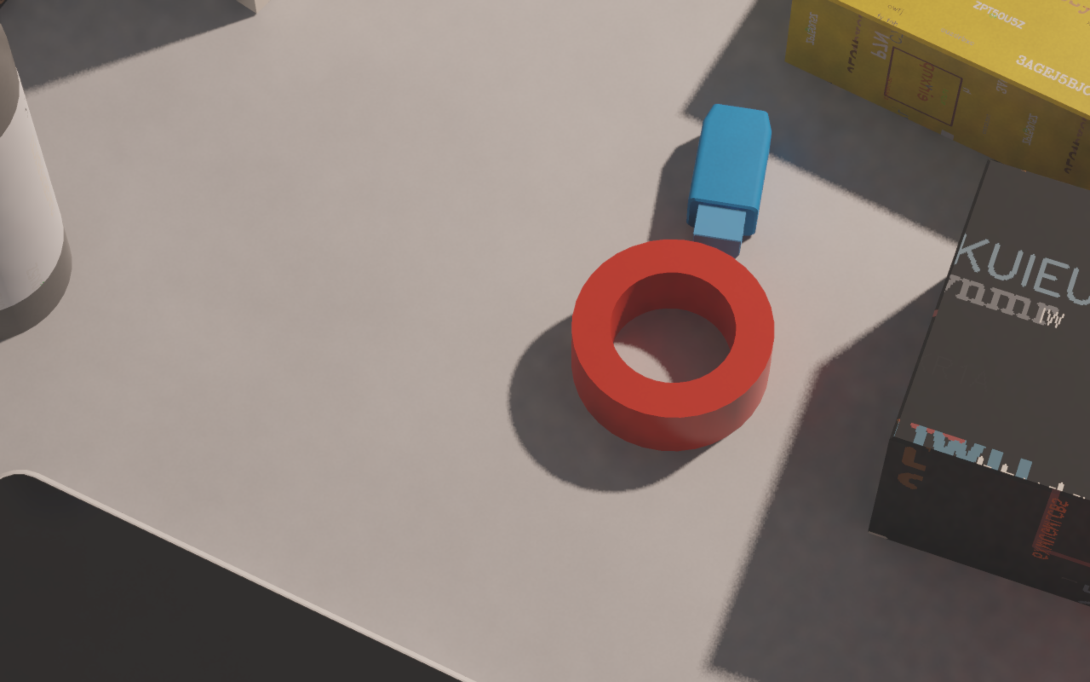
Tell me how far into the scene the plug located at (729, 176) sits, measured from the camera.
Roughly 73.9 centimeters.
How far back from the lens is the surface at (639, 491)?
Roughly 71.1 centimeters.
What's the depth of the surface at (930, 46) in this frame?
Roughly 73.1 centimeters.
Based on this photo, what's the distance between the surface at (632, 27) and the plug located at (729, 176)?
Roughly 6.4 centimeters.
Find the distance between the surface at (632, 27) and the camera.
Roughly 77.9 centimeters.
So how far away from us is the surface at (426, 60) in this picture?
Roughly 77.4 centimeters.
